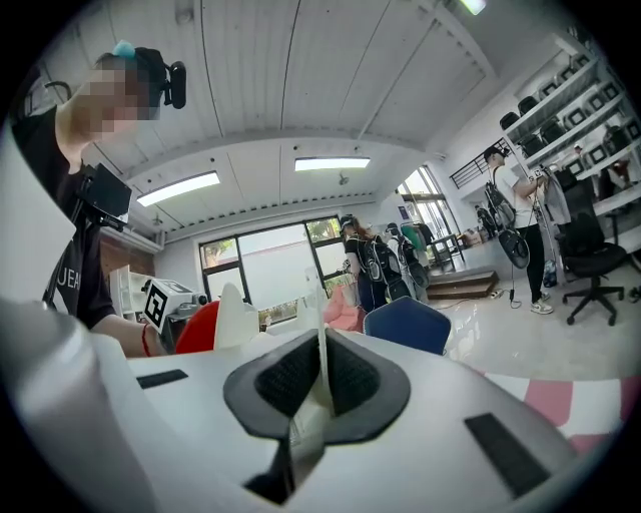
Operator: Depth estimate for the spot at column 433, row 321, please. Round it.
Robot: 0.6m.
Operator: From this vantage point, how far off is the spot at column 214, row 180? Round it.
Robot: 1.6m.
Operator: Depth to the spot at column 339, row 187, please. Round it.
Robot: 3.4m.
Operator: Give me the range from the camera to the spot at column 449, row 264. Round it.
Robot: 3.3m.
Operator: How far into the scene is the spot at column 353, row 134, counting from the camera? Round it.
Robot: 1.9m.
